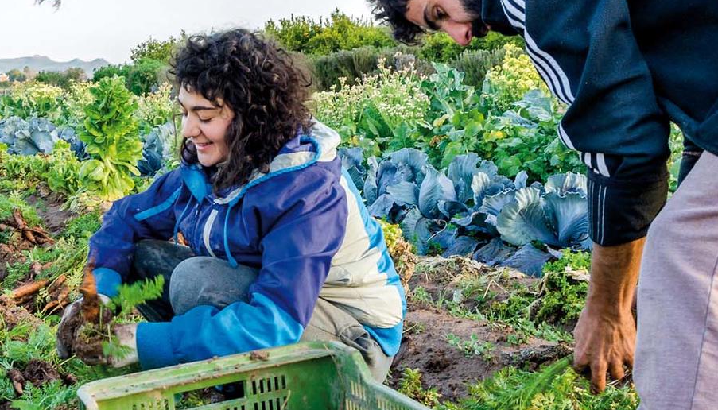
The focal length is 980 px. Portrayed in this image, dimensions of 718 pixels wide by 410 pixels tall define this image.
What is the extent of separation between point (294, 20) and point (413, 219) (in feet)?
77.3

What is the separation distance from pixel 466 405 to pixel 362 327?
45cm

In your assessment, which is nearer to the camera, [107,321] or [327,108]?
[107,321]

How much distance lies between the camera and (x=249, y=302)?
285 cm

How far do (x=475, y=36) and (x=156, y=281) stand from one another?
3.58 ft

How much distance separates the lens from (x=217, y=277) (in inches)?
122

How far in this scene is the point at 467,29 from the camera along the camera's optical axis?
2.61 m

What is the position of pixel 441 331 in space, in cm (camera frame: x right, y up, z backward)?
(37, -58, -455)

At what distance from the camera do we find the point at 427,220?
7.07m

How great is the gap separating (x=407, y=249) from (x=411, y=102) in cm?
464

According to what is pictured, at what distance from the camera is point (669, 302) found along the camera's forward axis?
6.97 ft

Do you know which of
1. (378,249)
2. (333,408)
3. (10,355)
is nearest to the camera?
(333,408)

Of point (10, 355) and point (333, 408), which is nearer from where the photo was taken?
point (333, 408)

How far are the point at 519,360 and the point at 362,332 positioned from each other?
0.88 metres

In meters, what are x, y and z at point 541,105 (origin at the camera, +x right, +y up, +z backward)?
(1.42, 0.78, -7.81)

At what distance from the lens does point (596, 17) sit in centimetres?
217

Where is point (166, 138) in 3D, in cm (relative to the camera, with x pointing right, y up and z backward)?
(-213, 73, -1065)

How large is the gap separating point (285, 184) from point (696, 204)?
1281 mm

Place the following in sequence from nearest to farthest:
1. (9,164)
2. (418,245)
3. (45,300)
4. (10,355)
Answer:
(10,355), (45,300), (418,245), (9,164)

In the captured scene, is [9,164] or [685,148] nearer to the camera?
[685,148]

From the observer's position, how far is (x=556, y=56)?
2.26 m

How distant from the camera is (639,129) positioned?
2232 mm

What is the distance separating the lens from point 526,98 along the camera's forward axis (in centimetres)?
816
